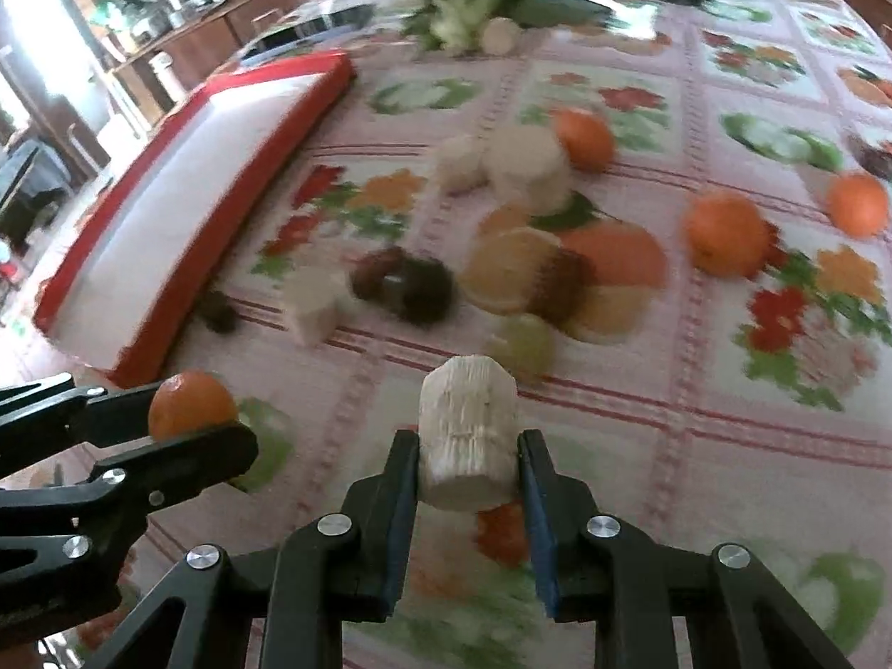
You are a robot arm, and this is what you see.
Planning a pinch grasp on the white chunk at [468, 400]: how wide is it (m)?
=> Approx. 0.025 m
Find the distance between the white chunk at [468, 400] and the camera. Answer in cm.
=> Approx. 11.1 cm
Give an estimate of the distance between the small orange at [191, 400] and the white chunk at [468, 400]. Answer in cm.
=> Approx. 8.7 cm
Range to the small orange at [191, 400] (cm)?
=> Approx. 11.7 cm
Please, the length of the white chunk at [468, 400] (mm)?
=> Approx. 43 mm
